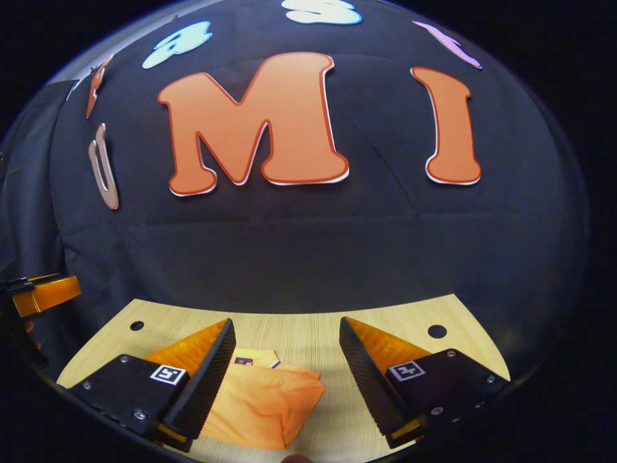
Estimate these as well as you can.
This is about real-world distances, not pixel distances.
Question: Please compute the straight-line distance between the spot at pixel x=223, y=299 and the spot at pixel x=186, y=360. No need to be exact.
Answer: 18 inches

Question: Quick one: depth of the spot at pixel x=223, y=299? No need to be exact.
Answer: 19 inches

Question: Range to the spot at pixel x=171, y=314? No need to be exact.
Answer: 18 inches

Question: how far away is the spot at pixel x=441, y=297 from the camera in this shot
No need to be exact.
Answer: 19 inches

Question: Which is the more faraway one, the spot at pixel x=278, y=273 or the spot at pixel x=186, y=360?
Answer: the spot at pixel x=278, y=273

